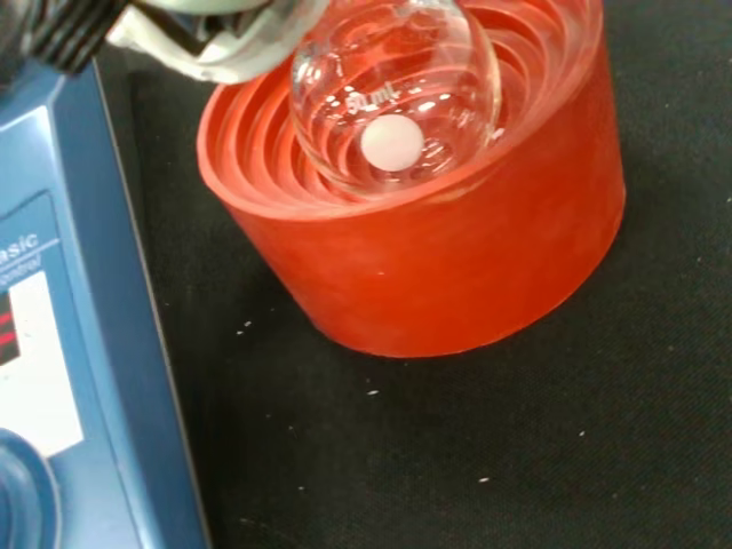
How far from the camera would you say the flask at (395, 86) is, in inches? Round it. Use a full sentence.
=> From the look of it, the flask at (395, 86) is 6 inches from the camera.
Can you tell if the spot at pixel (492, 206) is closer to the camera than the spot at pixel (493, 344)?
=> yes
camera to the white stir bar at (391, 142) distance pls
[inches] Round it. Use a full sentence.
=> From the viewpoint of this photo, the white stir bar at (391, 142) is 6 inches away.
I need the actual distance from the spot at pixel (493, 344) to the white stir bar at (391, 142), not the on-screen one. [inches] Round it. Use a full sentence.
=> The vector from the spot at pixel (493, 344) to the white stir bar at (391, 142) has a length of 2 inches.
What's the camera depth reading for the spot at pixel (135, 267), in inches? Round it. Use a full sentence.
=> The camera is separated from the spot at pixel (135, 267) by 7 inches.
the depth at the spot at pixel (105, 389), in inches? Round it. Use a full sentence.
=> From where the picture was taken, the spot at pixel (105, 389) is about 5 inches away.
